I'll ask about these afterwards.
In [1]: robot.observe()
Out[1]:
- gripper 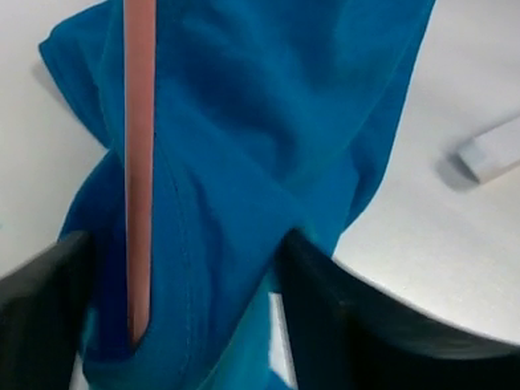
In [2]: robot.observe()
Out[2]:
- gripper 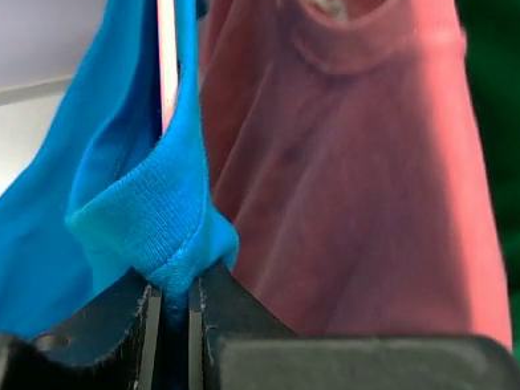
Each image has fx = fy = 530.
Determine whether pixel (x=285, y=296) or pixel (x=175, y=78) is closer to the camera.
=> pixel (x=175, y=78)
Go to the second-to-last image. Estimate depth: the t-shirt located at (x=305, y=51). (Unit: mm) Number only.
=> 151
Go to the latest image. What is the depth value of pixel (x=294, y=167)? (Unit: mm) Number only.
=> 262
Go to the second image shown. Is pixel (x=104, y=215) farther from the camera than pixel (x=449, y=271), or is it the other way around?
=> pixel (x=449, y=271)
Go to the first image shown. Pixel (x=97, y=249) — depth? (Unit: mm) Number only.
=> 135
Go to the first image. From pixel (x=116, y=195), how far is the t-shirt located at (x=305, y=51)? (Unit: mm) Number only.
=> 68
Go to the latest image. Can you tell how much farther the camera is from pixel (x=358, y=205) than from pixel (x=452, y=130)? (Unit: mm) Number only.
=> 36
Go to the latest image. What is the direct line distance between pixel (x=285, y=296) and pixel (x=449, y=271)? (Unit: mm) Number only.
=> 106
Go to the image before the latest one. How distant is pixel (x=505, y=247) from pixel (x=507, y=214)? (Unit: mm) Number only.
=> 27
